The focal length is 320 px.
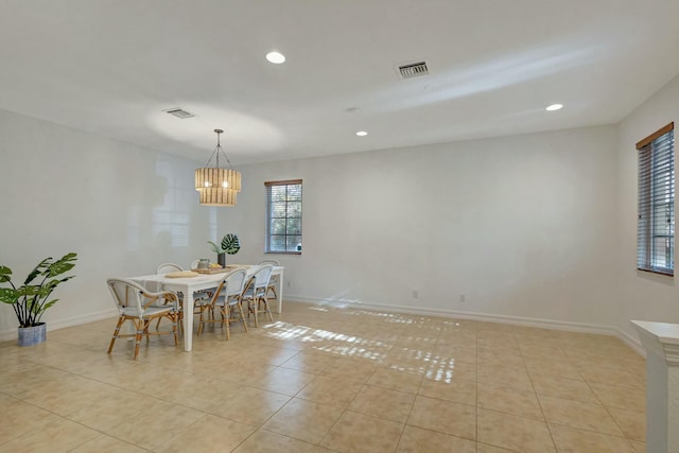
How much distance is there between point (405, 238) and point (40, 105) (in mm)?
5027

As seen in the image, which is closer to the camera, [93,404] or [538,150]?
[93,404]

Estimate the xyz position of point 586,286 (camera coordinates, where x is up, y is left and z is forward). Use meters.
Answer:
(-0.80, -3.28, 4.26)

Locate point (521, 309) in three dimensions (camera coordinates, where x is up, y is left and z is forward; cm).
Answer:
(-118, -259, 457)

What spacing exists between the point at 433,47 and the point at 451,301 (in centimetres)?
370

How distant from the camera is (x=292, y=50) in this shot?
8.21 feet

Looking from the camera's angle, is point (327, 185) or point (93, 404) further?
point (327, 185)

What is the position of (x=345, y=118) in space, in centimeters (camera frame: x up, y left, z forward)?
(135, -7, 401)

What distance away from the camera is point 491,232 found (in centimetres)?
476

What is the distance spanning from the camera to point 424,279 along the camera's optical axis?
513 centimetres

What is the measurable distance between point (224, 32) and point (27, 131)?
349 centimetres

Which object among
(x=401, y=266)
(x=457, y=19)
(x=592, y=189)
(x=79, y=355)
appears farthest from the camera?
(x=401, y=266)

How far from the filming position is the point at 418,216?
521cm

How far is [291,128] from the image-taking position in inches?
174

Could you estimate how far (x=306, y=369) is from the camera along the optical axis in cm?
304

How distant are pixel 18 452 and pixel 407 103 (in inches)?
161

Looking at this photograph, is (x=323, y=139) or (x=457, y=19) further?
(x=323, y=139)

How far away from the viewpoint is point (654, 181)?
3.38 meters

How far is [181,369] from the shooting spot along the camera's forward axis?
3.02 meters

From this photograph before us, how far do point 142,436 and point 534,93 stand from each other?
14.3ft

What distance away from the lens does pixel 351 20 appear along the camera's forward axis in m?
2.16

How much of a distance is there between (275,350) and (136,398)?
1.36 metres

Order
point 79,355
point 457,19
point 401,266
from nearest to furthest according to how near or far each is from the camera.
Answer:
point 457,19 → point 79,355 → point 401,266
